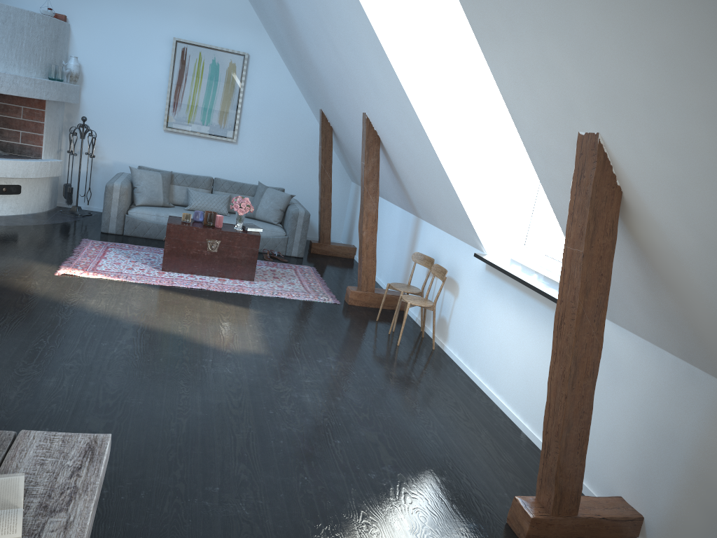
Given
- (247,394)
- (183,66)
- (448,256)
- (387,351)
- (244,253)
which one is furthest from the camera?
(183,66)

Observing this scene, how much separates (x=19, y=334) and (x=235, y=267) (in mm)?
2476

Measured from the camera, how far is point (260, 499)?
2846mm

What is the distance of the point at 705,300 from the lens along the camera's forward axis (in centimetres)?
244

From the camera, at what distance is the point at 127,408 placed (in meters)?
3.43

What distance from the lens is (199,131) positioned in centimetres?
840

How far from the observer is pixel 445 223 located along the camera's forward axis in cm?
547

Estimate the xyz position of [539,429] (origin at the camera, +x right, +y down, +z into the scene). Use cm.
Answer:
(114, 101, 392)

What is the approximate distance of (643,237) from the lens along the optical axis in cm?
259

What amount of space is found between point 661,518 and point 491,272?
2.20 metres

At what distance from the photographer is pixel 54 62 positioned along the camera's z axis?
7442 millimetres

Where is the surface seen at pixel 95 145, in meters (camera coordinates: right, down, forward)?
(-3.45, -1.62, 8.16)

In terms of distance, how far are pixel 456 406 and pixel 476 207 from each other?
1496 millimetres

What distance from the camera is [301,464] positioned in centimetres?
319

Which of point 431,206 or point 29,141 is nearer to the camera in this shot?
point 431,206

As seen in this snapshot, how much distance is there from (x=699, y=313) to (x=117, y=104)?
7.54 metres

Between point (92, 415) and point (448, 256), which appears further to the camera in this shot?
point (448, 256)

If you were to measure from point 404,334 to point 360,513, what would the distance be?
2821mm

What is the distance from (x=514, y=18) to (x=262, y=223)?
18.7 feet

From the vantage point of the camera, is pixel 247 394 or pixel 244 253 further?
pixel 244 253

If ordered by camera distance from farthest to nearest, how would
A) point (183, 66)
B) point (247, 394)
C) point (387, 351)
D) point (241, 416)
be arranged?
point (183, 66) > point (387, 351) > point (247, 394) > point (241, 416)

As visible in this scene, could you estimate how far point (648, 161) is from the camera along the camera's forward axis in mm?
2251

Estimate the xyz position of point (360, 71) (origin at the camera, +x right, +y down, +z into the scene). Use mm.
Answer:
(14, -1635, 5133)
